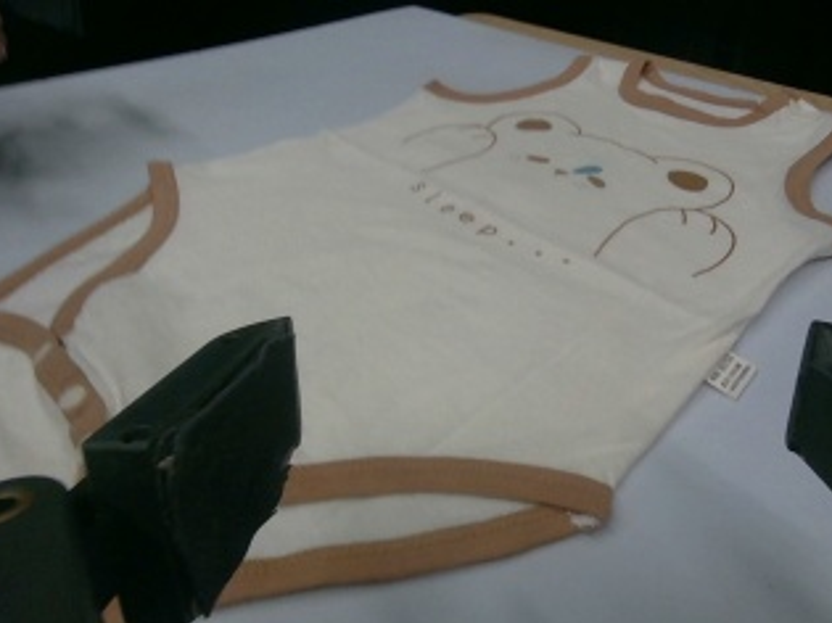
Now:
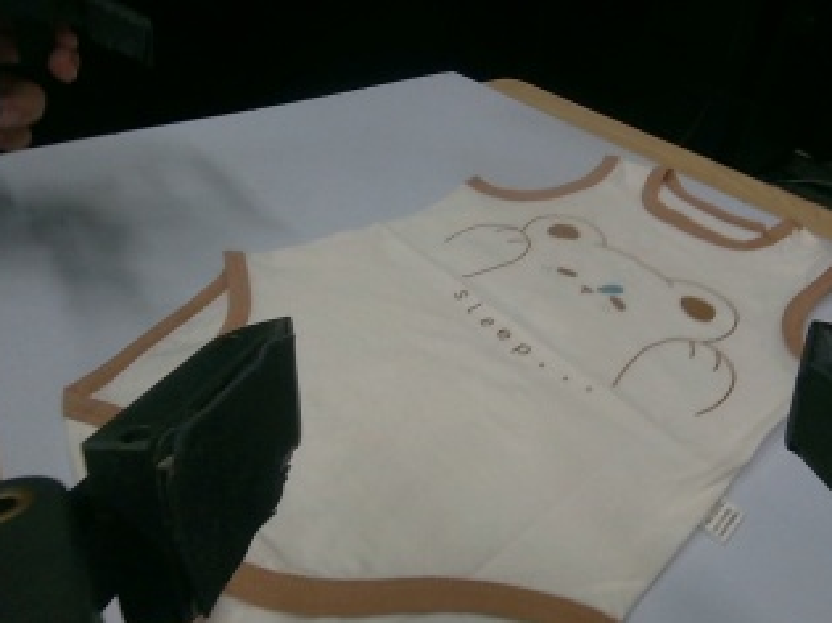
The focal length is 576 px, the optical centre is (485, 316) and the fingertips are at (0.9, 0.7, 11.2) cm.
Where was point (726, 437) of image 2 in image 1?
[729, 294]
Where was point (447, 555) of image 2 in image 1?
[396, 433]
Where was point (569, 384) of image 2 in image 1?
[543, 258]
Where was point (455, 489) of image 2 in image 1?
[408, 367]
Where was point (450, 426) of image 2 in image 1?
[403, 307]
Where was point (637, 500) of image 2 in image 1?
[628, 361]
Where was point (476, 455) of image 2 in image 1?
[434, 332]
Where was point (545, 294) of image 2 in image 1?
[514, 180]
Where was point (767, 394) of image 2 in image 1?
[774, 251]
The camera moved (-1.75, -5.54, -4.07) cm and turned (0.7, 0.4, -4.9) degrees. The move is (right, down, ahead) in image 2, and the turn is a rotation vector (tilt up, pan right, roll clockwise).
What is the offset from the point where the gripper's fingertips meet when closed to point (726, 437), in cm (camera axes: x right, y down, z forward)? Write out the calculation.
Same point in image 1: (729, 294)
Lens distortion: small
With the camera's turn undone = (729, 294) rotated by (-0.7, -0.4, 4.9) degrees = (725, 322)
Shift in y = 322 - 437 = -115 px
Pixels from centre = 322 - 316 = 6 px
Depth = (focal length · move down - pixels from centre · move ahead) / shift = (576 · (-5.54) - 6 · (-4.07)) / (-115) = (-3191.04 - (-24.42)) / (-115) = -3166.62 / (-115) = 27.5 cm
Right of the camera = (x - centre x) · depth / focal length = (726 - 485) · 27.5 / 576 = 11.5 cm
Down from the camera = (y - centre y) · depth / focal length = (437 - 316) · 27.5 / 576 = 5.8 cm
Offset = (right, down, depth) - fingertips = (11.5, 5.8, 27.5) - (0.9, 0.7, 11.2) = (10.6, 5.1, 16.3) cm
Between the fingers? no
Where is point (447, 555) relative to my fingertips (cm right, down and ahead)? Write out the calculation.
Same point in image 1: (396, 433)
Lens distortion: small
With the camera's turn undone = (396, 433) rotated by (-0.7, -0.4, 4.9) degrees = (382, 432)
Shift in y = 432 - 555 = -123 px
Pixels from centre = 432 - 316 = 116 px
Depth = (focal length · move down - pixels from centre · move ahead) / shift = (576 · (-5.54) - 116 · (-4.07)) / (-123) = (-3191.04 - (-472.12)) / (-123) = -2718.92 / (-123) = 22.1 cm
Right of the camera = (x - centre x) · depth / focal length = (447 - 485) · 22.1 / 576 = -1.5 cm
Down from the camera = (y - centre y) · depth / focal length = (555 - 316) · 22.1 / 576 = 9.2 cm
Offset = (right, down, depth) - fingertips = (-1.5, 9.2, 22.1) - (0.9, 0.7, 11.2) = (-2.4, 8.5, 10.9) cm
Between the fingers? no
